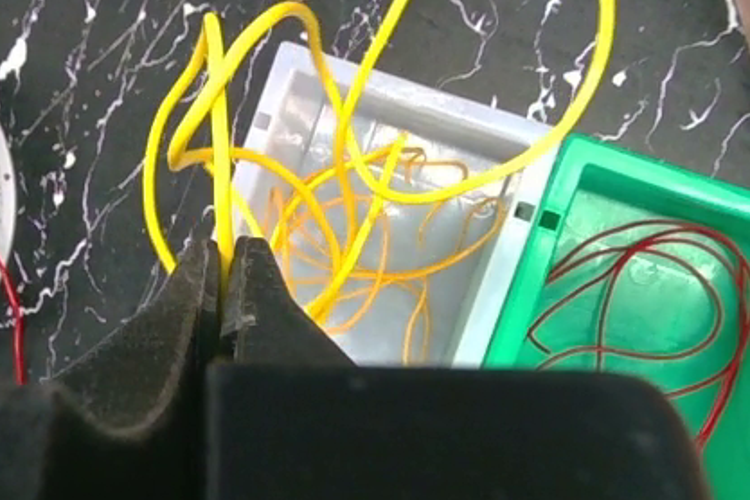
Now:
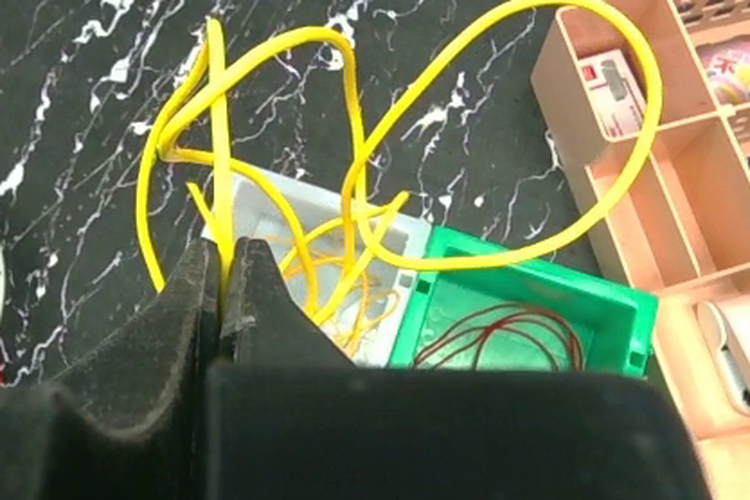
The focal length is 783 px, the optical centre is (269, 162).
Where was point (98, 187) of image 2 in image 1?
[118, 67]
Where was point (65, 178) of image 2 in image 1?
[78, 56]
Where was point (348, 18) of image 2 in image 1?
out of view
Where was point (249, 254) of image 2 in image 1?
on the gripper
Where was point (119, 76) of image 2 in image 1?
out of view
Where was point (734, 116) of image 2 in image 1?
out of view
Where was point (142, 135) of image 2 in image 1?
out of view
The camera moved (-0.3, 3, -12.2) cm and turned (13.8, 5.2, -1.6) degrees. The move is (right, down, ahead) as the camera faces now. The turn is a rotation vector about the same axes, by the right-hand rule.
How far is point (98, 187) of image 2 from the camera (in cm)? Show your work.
Match in image 1: (118, 67)
Lens distortion: small
Without the rotation = (118, 67) rotated by (-13.8, -5.2, 1.6) degrees = (43, 251)
Shift in y = 251 - 187 = 64 px
Pixels from centre = 251 - 162 = 89 px
Depth = (focal length * move down - pixels from centre * move ahead) / shift = (783 * 3 - 89 * (-12.2)) / 64 = (2349 - (-1085.8)) / 64 = 3434.8 / 64 = 53.7 cm
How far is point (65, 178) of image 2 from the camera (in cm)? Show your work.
Match in image 1: (78, 56)
Lens distortion: small
Without the rotation = (78, 56) rotated by (-13.8, -5.2, 1.6) degrees = (2, 239)
Shift in x = 2 - 65 = -63 px
Pixels from centre = 2 - 269 = -267 px
Depth = (focal length * move right - pixels from centre * move ahead) / shift = (783 * (-0.3) - (-267) * (-12.2)) / (-63) = (-234.9 - 3257.4) / (-63) = -3492.3 / (-63) = 55.4 cm
